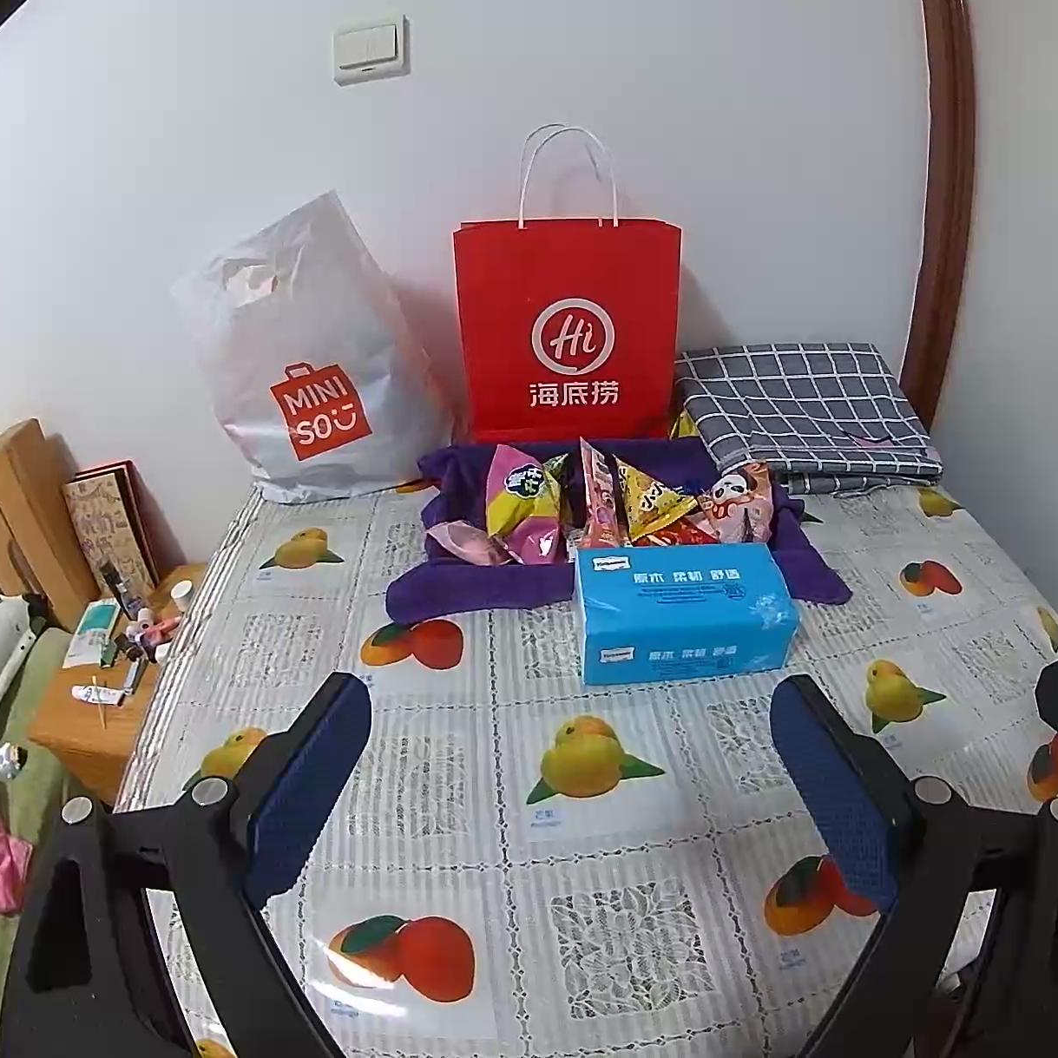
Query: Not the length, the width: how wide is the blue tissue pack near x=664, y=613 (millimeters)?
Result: 99 millimeters
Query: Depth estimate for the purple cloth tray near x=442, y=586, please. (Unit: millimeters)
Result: 414 millimeters
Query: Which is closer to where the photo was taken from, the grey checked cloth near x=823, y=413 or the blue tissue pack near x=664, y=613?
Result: the blue tissue pack
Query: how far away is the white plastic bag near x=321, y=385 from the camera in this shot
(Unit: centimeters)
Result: 47.5 centimeters
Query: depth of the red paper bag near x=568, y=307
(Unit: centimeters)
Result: 49.9 centimeters
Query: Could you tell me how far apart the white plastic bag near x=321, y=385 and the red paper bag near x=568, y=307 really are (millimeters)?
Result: 258 millimeters
